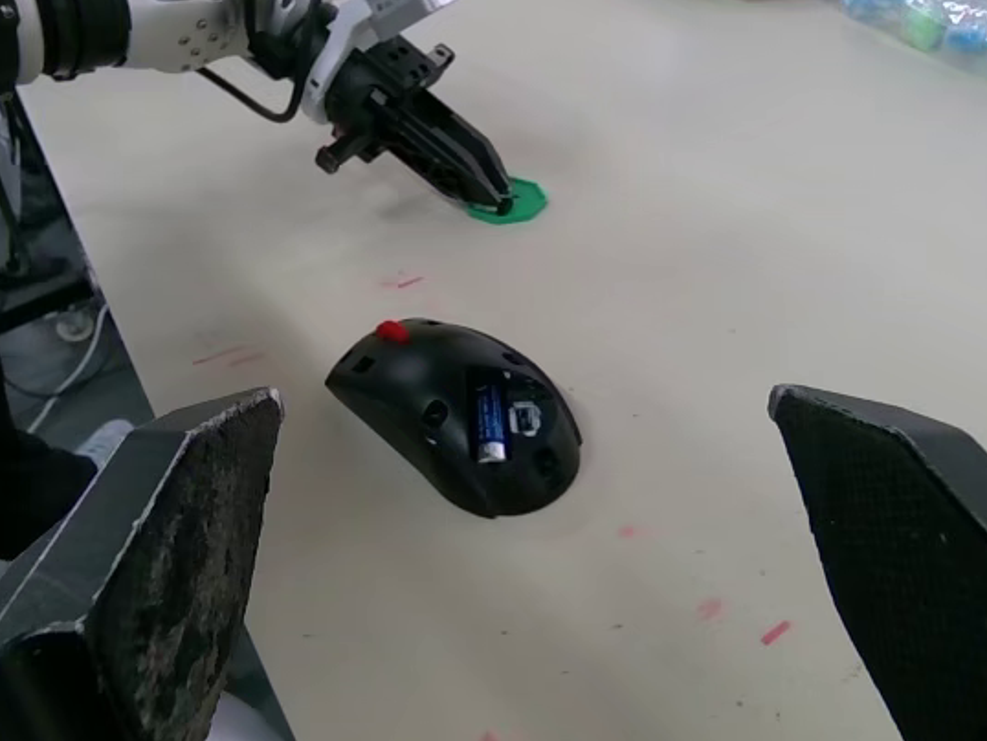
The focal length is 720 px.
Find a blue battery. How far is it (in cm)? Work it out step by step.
Position in the image: (490, 415)
Endpoints: (487, 384), (491, 461)
Size in the image = √((491 - 487)² + (461 - 384)²) = 77 px
Physical size ≈ 2.9 cm
Depth = focal length × physical size / size in the image = 720 × 2.9 / 77 = 27.1 cm
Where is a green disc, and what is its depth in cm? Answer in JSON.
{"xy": [527, 195], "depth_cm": 41.2}
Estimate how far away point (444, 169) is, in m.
0.390
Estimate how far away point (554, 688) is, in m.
0.205
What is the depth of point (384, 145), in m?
0.397
